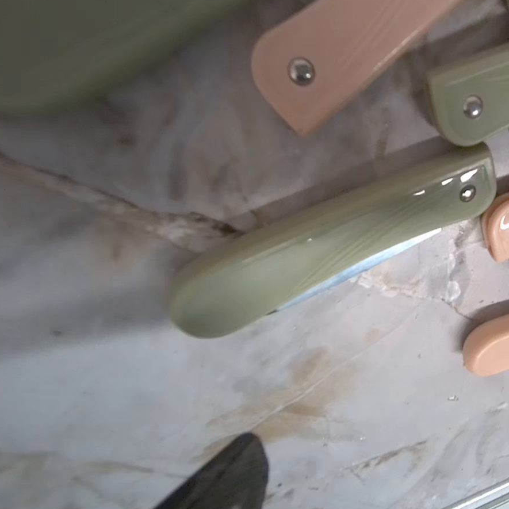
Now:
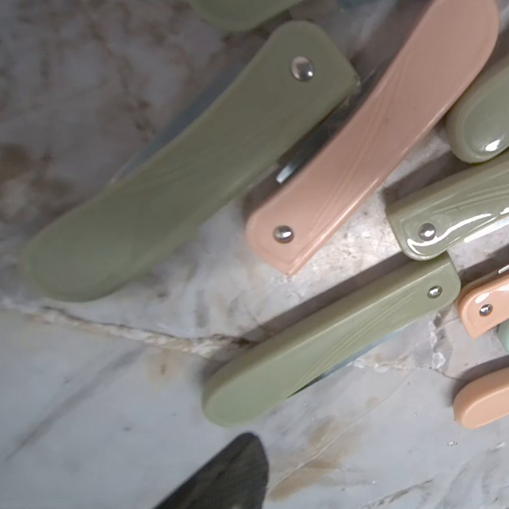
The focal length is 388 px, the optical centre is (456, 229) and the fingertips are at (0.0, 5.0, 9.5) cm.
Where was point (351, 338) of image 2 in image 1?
[363, 239]
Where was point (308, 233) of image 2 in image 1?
[333, 78]
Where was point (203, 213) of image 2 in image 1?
[198, 15]
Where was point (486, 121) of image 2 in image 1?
out of view
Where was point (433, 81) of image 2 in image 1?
out of view
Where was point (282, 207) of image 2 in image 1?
[304, 32]
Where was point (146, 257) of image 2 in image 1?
[113, 61]
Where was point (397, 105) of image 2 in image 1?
out of view
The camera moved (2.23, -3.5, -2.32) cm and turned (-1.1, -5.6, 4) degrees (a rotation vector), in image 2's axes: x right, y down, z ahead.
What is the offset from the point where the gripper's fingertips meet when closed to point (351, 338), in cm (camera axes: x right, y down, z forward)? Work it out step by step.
Match in image 1: (363, 239)
Lens distortion: small
With the camera's turn undone = (363, 239) rotated by (1.1, 5.6, -4) degrees = (403, 236)
Parallax in y = 236 − 338 = -102 px
Pixels from centre = 236 − 229 = 7 px
Depth = (focal length × move down − pixels from centre × move ahead) / parallax = (388 × (-3.5) − 7 × (-2.32)) / (-102) = (-1358 − (-16.24)) / (-102) = -1341.76 / (-102) = 13.2 cm
Right of the camera ≈ -3.5 cm
Down from the camera ≈ 3.4 cm
From the fingertips = (right, down, depth) − fingertips = (-3.5, 3.4, 13.2) − (0.0, 5.0, 9.5) = (-3.5, -1.6, 3.7) cm
Between the fingers? no
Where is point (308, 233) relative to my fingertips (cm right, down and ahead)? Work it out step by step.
Match in image 1: (333, 78)
Lens distortion: small
With the camera's turn undone = (333, 78) rotated by (1.1, 5.6, -4) degrees = (363, 81)
Parallax in y = 81 − 233 = -152 px
Pixels from centre = 81 − 229 = -148 px
Depth = (focal length × move down − pixels from centre × move ahead) / parallax = (388 × (-3.5) − (-148) × (-2.32)) / (-152) = (-1358 − 343.36) / (-152) = -1701.36 / (-152) = 11.2 cm
Right of the camera = (x − centre x) × depth / focal length = (308 − 456) × 11.2 / 388 = -4.3 cm
Down from the camera = (y − centre y) × depth / focal length = (233 − 229) × 11.2 / 388 = 0.1 cm
From the fingertips = (right, down, depth) − fingertips = (-4.3, 0.1, 11.2) − (0.0, 5.0, 9.5) = (-4.3, -4.9, 1.7) cm
Between the fingers? no
